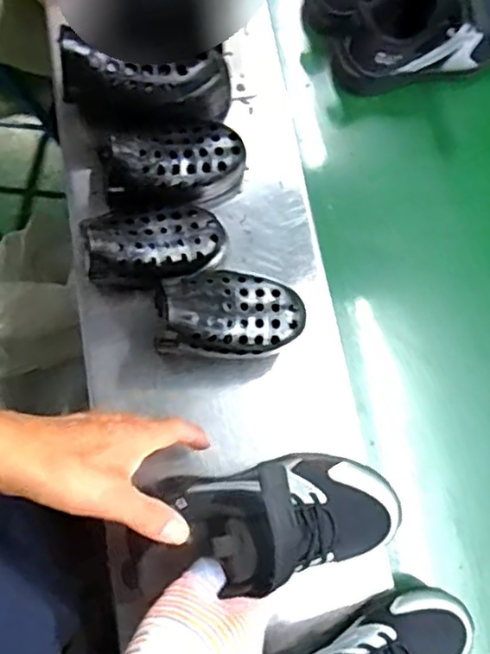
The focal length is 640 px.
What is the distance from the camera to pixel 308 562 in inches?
18.83

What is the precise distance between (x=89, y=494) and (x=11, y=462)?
5.3 centimetres

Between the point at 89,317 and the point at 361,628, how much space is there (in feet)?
1.17

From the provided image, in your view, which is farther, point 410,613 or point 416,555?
point 416,555

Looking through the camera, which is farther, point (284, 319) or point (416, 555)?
point (416, 555)

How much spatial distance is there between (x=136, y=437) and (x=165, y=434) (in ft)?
0.09

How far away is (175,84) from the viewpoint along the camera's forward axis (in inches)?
23.55

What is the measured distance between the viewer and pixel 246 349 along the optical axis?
20.49 inches

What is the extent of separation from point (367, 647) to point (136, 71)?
0.52 m

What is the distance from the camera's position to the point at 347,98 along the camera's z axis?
0.70 metres

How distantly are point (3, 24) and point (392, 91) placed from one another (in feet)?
1.93

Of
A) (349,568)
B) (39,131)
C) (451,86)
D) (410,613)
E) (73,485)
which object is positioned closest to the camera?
(73,485)

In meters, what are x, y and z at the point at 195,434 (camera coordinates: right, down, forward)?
(-0.039, 0.084, 0.513)

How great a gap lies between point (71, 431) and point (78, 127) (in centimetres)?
34.0

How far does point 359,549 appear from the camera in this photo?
1.650 ft

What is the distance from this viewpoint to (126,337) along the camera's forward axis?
603 millimetres

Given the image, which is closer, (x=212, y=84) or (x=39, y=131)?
(x=212, y=84)

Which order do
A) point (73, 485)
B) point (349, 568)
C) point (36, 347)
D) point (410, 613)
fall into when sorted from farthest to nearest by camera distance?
point (36, 347) → point (349, 568) → point (410, 613) → point (73, 485)

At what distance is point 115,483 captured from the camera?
0.43 meters

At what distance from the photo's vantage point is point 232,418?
590 millimetres

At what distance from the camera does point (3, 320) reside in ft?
3.57

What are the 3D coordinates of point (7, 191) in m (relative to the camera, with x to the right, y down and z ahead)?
(-0.547, -0.315, 1.482)

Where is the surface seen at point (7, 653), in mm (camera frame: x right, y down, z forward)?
(-121, 167, 338)
